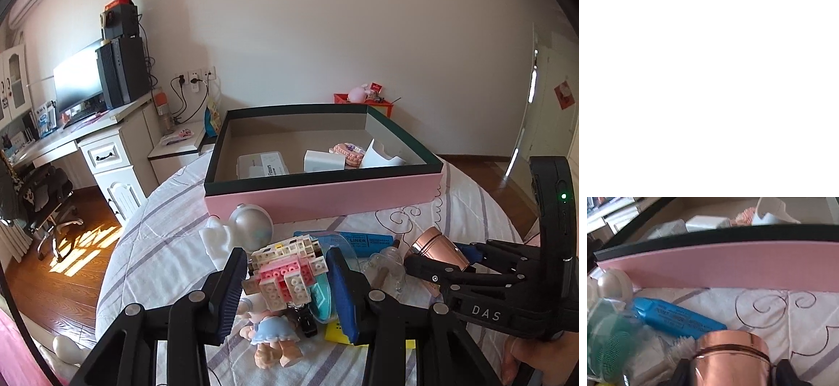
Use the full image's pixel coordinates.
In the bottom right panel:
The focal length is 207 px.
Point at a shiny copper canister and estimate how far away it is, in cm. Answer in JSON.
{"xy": [732, 385], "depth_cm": 8.9}
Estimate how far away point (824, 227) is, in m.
0.12
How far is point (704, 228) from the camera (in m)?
0.20
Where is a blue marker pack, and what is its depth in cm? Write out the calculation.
Position in the image: (677, 318)
Endpoints: (671, 336), (681, 307)
Size in pixels = √((681 − 671)² + (336 − 307)²) = 31 px
True size ≈ 2.5 cm
Distance from the camera = focal length × true size / size in pixels = 207 × 2.5 / 31 = 16.7 cm
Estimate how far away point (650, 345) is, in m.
0.14
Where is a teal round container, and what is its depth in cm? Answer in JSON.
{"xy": [607, 348], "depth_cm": 12.3}
